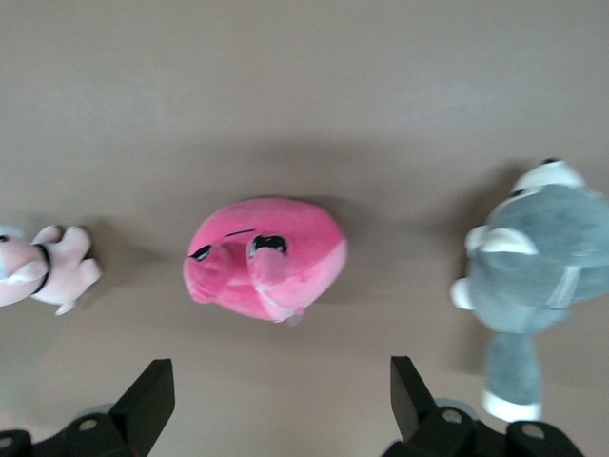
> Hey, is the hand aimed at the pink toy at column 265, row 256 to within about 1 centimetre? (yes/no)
no
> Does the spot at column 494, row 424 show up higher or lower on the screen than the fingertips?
lower
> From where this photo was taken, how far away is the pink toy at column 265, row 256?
32.5 centimetres
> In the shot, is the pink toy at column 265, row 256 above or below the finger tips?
above
